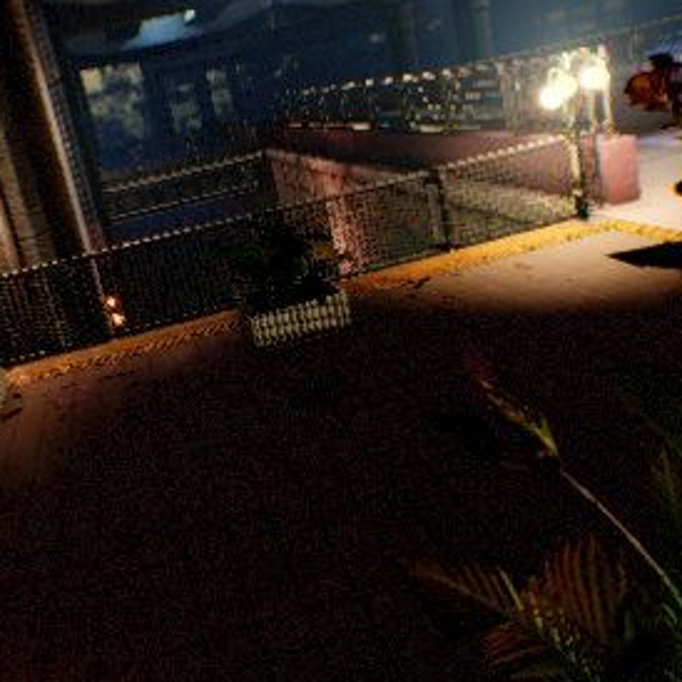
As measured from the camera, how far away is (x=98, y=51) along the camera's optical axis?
52.4 metres

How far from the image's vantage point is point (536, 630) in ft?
8.12

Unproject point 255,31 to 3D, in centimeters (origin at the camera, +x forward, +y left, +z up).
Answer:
(5643, 648, 2269)

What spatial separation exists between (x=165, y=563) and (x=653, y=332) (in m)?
4.62

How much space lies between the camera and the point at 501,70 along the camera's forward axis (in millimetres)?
13723

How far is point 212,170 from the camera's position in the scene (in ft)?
113

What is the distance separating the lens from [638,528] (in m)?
4.64

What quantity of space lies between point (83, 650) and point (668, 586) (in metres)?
3.16

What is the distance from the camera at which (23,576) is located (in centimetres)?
519

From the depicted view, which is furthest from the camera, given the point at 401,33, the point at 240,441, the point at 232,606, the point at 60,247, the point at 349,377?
the point at 401,33

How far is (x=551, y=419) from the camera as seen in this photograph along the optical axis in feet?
19.8

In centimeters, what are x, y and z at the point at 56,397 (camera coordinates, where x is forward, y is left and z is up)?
(846, 314, -59)

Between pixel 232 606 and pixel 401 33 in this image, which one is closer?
pixel 232 606

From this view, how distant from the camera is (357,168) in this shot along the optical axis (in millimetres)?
21614

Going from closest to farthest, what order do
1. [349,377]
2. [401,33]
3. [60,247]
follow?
1. [349,377]
2. [60,247]
3. [401,33]

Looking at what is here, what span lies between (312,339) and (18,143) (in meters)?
4.88

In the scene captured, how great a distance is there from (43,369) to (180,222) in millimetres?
55738

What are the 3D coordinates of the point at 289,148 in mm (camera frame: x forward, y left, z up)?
(30584, 2126, 7587)

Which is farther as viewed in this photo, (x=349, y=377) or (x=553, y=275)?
(x=553, y=275)

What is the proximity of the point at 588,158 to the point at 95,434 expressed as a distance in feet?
26.1

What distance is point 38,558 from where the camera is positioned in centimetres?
537

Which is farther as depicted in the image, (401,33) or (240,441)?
(401,33)

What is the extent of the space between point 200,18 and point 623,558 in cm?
5261
